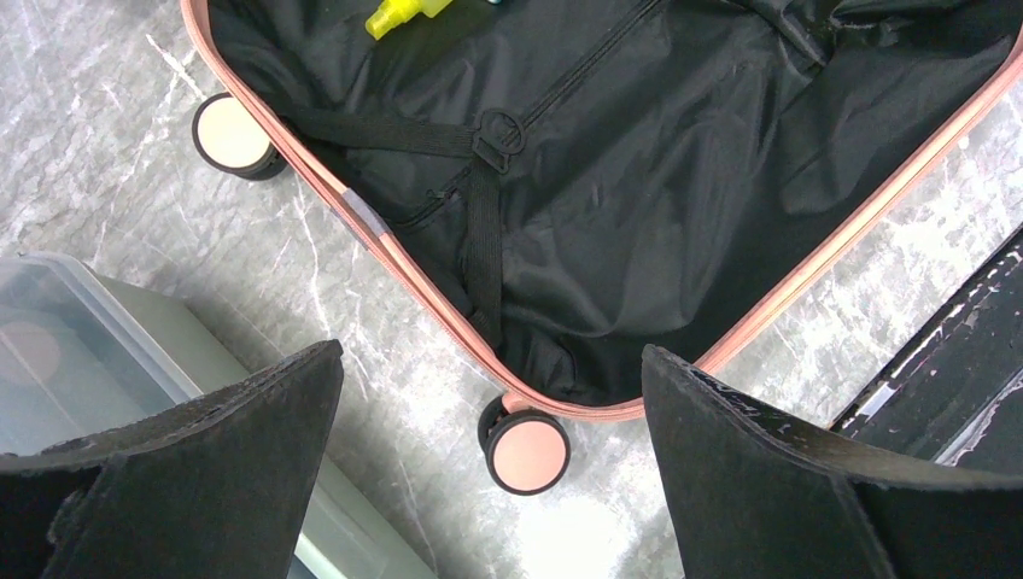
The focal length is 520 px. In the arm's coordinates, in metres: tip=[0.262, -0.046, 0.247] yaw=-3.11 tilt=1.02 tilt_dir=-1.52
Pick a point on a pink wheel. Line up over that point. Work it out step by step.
Pink wheel: at (526, 449)
Where the gripper would land: (506, 357)
Error right in the image ≈ 0.012 m
Error up in the image ≈ -0.056 m
Image right, in the arm's axes = (cos(yaw), sin(yaw)) = (cos(-3.11), sin(-3.11)) = (-1.000, -0.032)
Image up, in the arm's axes = (-sin(yaw), cos(yaw)) = (0.032, -1.000)
Move = error right × image right + error up × image up = 0.012 × (-1.000, -0.032) + (-0.056) × (0.032, -1.000) = (-0.014, 0.056) m
Target = tip + move = (0.262, -0.046) + (-0.014, 0.056) = (0.248, 0.010) m
Length of the move = √((-0.014)² + 0.056²) = 0.058 m
Lined up to begin with (within 0.02 m)? 0.058 ≥ 0.02, so no
